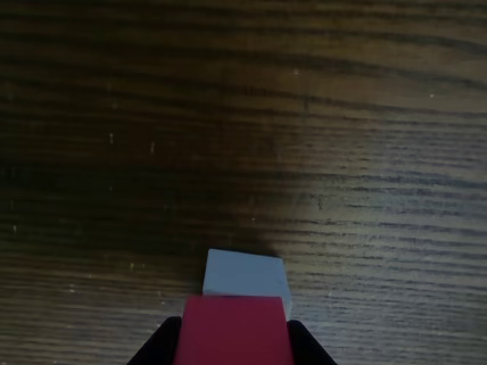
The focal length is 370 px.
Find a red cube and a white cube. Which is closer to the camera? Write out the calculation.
Red cube: at (231, 341), depth ≈ 8.0 cm
White cube: at (246, 275), depth ≈ 11.5 cm
Depths: 8.0 < 11.5
Closer: red cube
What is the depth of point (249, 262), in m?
0.123
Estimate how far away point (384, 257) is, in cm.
12.8
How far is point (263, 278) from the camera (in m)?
0.115
